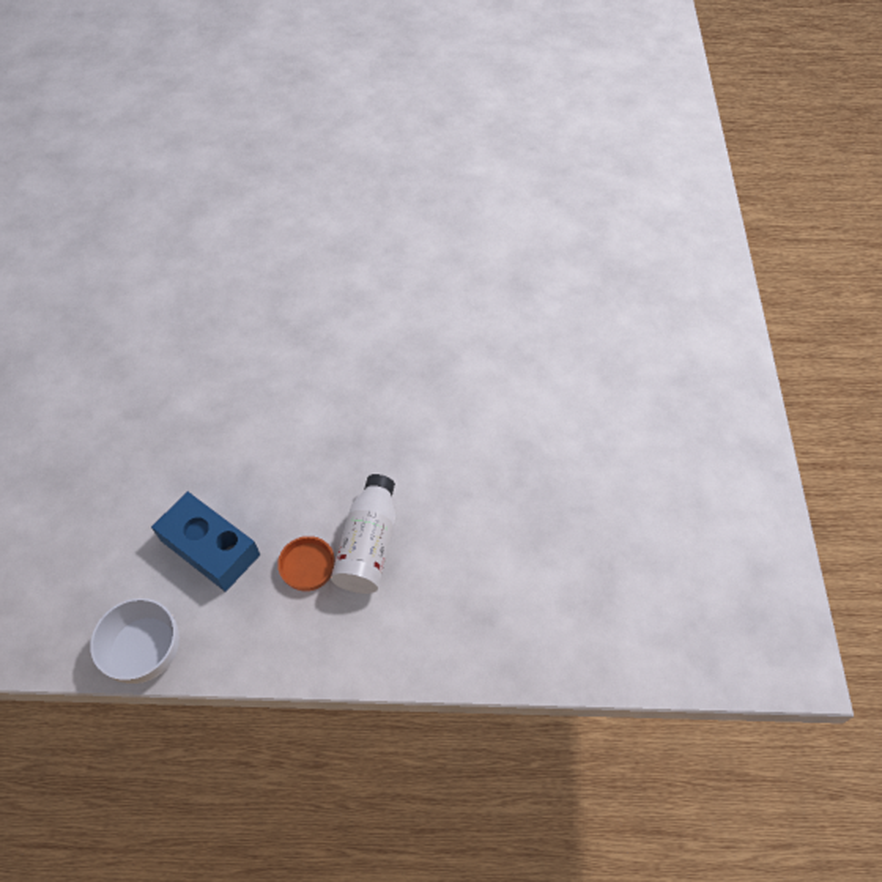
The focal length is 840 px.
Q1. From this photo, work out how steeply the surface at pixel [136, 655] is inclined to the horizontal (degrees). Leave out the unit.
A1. 0

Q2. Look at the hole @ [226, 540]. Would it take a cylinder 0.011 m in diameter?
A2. yes

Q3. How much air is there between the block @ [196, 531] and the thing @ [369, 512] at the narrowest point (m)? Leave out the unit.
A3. 0.083

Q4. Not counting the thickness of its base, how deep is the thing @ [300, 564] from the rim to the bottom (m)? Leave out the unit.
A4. 0.010

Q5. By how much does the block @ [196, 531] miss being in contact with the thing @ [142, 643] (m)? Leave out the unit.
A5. 0.050

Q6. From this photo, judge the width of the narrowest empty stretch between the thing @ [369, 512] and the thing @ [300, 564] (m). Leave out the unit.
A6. 0.005

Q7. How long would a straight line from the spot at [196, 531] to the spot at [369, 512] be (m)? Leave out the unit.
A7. 0.178

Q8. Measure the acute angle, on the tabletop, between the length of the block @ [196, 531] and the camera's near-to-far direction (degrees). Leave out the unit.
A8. 53

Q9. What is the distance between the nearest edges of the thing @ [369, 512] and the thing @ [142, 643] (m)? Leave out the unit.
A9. 0.150

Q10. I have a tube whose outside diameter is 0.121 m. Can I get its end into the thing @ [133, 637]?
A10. no

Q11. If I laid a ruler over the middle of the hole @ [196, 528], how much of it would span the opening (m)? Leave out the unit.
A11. 0.026

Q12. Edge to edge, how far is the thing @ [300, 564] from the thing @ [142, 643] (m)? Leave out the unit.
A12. 0.107

